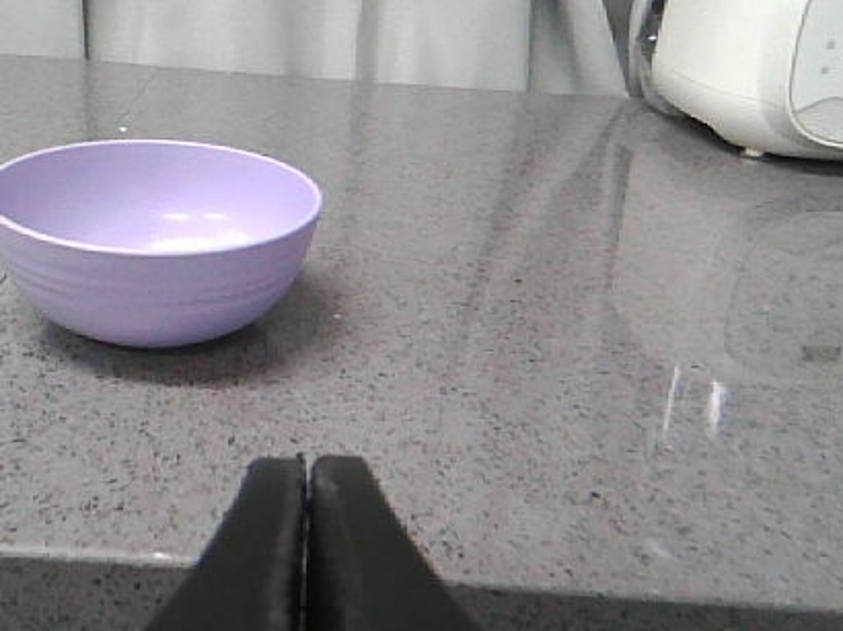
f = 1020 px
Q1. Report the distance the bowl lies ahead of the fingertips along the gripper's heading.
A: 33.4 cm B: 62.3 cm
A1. A

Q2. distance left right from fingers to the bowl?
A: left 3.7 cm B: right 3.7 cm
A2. A

